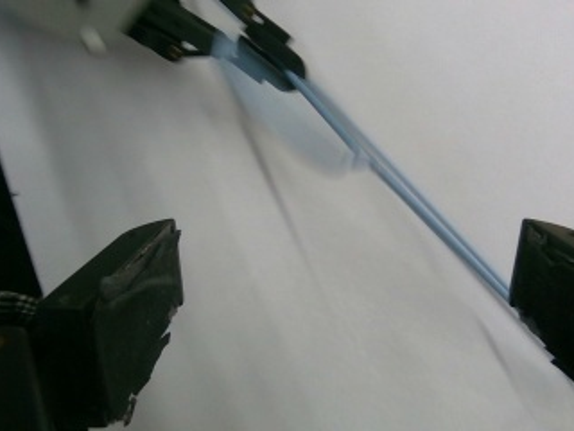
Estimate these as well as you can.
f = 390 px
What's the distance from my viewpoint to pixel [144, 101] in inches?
approximately 10.5 inches
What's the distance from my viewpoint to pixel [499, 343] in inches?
approximately 10.0 inches
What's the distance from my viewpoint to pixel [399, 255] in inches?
approximately 10.3 inches
